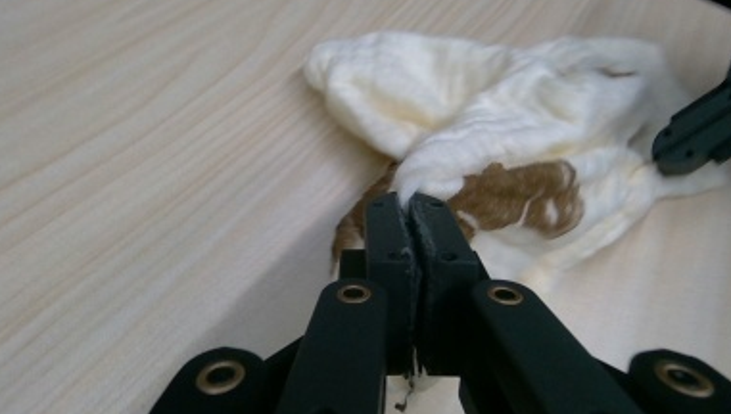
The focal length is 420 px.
Pixel (x=114, y=298) has a depth from the camera of 14.6 cm.
In camera coordinates, pixel (x=204, y=144) has a depth of 18.6 cm.
The nearer to the camera, of pixel (x=117, y=252) and pixel (x=367, y=54), is pixel (x=117, y=252).
The distance from the camera to pixel (x=8, y=89) is 18.7 cm.
The distance from the camera to pixel (x=62, y=138) is 17.8 cm.
Pixel (x=75, y=229) appears at a camera distance of 15.8 cm.
